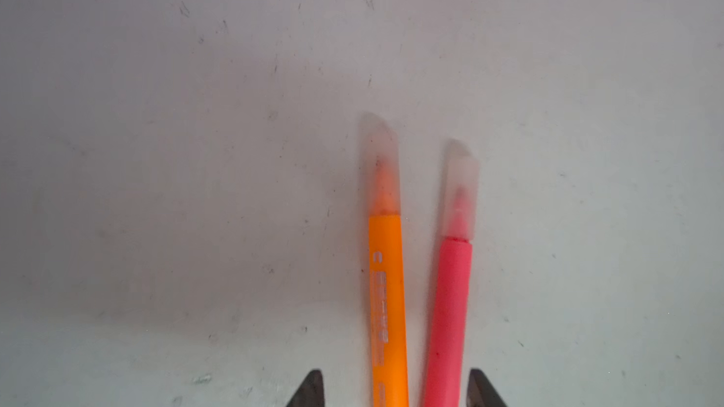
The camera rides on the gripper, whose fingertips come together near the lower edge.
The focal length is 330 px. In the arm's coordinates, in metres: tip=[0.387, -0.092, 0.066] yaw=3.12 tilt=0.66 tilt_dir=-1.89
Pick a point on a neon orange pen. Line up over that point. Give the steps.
Neon orange pen: pixel (387, 288)
Spot straight below the gripper: (370, 348)
Gap right in the picture ≈ 0.007 m
Gap up in the picture ≈ 0.023 m
Picture right, in the arm's axes = (cos(yaw), sin(yaw)) = (cos(3.12), sin(3.12)) = (-1.000, 0.022)
Picture up, in the arm's axes = (-sin(yaw), cos(yaw)) = (-0.022, -1.000)
Move = gap right * picture right + gap up * picture up = 0.007 * (-1.000, 0.022) + 0.023 * (-0.022, -1.000) = (-0.008, -0.023) m
New position = tip + move = (0.387, -0.092) + (-0.008, -0.023) = (0.379, -0.115) m
Distance to move = sqrt((-0.008)^2 + (-0.023)^2) = 0.024 m
Lined up before moving (within 0.02 m)? 0.024 >= 0.02, so no
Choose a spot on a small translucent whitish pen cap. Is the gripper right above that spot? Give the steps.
Small translucent whitish pen cap: pixel (458, 217)
Spot straight below the gripper: (370, 348)
Gap right in the picture ≈ 0.042 m
Gap up in the picture ≈ 0.053 m
Picture right, in the arm's axes = (cos(yaw), sin(yaw)) = (cos(3.12), sin(3.12)) = (-1.000, 0.022)
Picture up, in the arm's axes = (-sin(yaw), cos(yaw)) = (-0.022, -1.000)
Move = gap right * picture right + gap up * picture up = 0.042 * (-1.000, 0.022) + 0.053 * (-0.022, -1.000) = (-0.043, -0.052) m
New position = tip + move = (0.387, -0.092) + (-0.043, -0.052) = (0.344, -0.144) m
Distance to move = sqrt((-0.043)^2 + (-0.052)^2) = 0.067 m
Lined up (within 0.02 m)? 0.067 >= 0.02, so no
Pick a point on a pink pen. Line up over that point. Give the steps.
Pink pen: pixel (449, 318)
Spot straight below the gripper: (370, 348)
Gap right in the picture ≈ 0.035 m
Gap up in the picture ≈ 0.010 m
Picture right, in the arm's axes = (cos(yaw), sin(yaw)) = (cos(3.12), sin(3.12)) = (-1.000, 0.022)
Picture up, in the arm's axes = (-sin(yaw), cos(yaw)) = (-0.022, -1.000)
Move = gap right * picture right + gap up * picture up = 0.035 * (-1.000, 0.022) + 0.010 * (-0.022, -1.000) = (-0.035, -0.009) m
New position = tip + move = (0.387, -0.092) + (-0.035, -0.009) = (0.352, -0.101) m
Distance to move = sqrt((-0.035)^2 + (-0.009)^2) = 0.036 m
Lined up before moving (within 0.02 m)? 0.036 >= 0.02, so no
